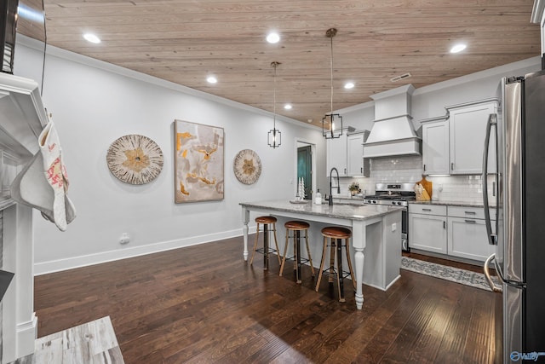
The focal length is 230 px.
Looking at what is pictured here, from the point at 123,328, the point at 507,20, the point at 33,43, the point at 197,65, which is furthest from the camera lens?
the point at 197,65

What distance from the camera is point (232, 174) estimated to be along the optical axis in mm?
4922

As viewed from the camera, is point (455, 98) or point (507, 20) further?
point (455, 98)

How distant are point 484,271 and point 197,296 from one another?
2.39 m

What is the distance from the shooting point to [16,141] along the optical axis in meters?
1.10

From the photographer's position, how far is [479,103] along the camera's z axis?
11.3ft

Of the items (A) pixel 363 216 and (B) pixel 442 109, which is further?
(B) pixel 442 109

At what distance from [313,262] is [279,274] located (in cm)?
55

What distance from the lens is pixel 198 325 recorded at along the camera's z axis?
1.95m

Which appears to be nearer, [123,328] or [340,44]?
[123,328]

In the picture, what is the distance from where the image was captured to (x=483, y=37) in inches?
107

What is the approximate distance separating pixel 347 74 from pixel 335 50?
781mm

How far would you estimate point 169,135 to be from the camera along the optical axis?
3.98 m

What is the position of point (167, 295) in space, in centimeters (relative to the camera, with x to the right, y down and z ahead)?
(-111, 120, 244)

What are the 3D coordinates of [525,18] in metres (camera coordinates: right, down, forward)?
(2.62, -1.69, 2.38)

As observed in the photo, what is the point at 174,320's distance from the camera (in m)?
2.01

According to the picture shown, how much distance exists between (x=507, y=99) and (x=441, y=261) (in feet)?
10.1

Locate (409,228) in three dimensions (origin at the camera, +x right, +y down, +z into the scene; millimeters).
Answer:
(2280, 767, 3850)

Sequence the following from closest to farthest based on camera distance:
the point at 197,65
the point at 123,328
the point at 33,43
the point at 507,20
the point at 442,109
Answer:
the point at 33,43
the point at 123,328
the point at 507,20
the point at 197,65
the point at 442,109

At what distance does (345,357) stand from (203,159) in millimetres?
3702

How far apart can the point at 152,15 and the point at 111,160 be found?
6.78ft

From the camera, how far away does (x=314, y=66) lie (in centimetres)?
341

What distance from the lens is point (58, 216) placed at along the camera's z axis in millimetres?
1065
